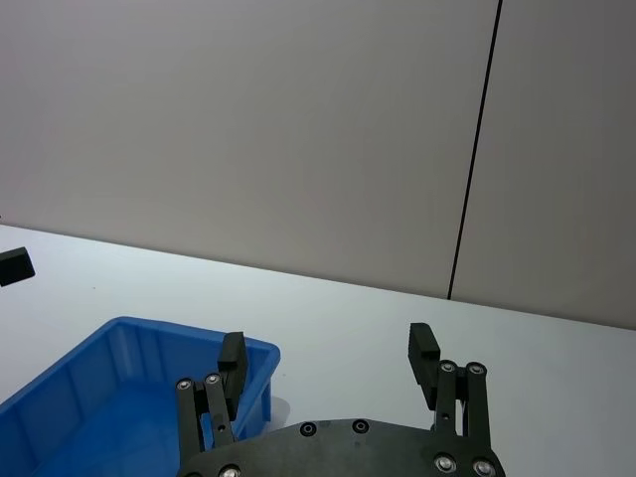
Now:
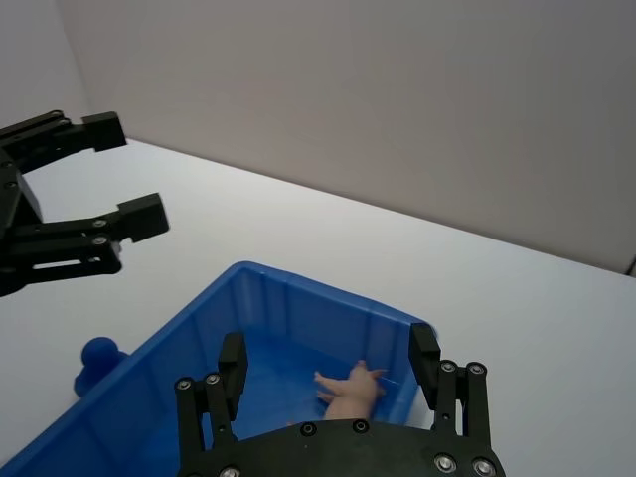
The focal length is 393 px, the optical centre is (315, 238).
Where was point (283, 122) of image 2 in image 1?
[165, 201]
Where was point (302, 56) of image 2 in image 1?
[177, 146]
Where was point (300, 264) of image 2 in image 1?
[181, 322]
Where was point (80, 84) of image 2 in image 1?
out of view
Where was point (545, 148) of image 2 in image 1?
[370, 208]
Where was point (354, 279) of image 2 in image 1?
[229, 329]
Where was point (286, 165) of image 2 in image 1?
[171, 239]
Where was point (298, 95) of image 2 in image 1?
[176, 178]
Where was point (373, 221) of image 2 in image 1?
[249, 280]
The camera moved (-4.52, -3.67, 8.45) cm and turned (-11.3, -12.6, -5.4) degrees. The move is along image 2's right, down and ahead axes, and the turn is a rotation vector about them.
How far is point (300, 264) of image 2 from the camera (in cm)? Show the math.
In image 1: (181, 322)
Lens distortion: small
Without the rotation = (181, 322) rotated by (11.3, 12.6, 5.4) degrees = (271, 233)
Parallax in y = 233 - 264 = -31 px
Pixels from centre = 233 - 238 = -5 px
Depth = (focal length × move down - pixels from centre × move ahead) / parallax = (393 × (-3.67) - (-5) × 8.45) / (-31) = (-1442.31 - (-42.25)) / (-31) = -1400.06 / (-31) = 45.2 cm
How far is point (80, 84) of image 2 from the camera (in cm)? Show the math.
In image 1: out of view, so can't triangulate
Depth by eye ≈ 78.0 cm
